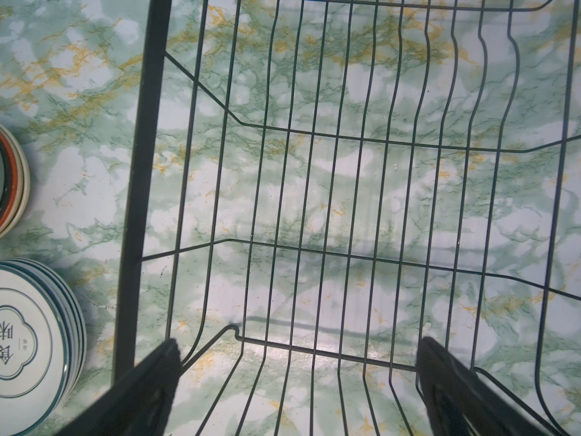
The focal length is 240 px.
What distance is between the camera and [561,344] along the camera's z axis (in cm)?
26.0

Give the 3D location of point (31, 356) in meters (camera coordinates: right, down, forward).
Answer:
(-0.309, 0.153, 0.295)

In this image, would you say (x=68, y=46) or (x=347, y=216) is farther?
(x=68, y=46)

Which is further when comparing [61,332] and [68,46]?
[68,46]

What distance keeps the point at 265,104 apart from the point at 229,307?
0.223m

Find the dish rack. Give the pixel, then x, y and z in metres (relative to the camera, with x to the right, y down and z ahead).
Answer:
[134,189], at (-0.088, -0.015, 0.137)

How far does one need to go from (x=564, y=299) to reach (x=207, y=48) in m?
0.475

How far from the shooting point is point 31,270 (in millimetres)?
279

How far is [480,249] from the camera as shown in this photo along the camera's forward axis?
26.3 centimetres

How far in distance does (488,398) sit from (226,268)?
9.98 inches

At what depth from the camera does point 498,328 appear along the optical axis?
0.866 ft

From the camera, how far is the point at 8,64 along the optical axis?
0.301 m

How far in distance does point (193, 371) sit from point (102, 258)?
16.7 cm

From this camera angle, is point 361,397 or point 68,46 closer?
point 361,397

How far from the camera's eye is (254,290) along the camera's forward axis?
0.923 ft

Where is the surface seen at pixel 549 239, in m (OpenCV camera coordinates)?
(0.276, 0.021, 0.259)

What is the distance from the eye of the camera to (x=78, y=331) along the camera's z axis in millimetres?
285

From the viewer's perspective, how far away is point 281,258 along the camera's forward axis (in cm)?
27.8
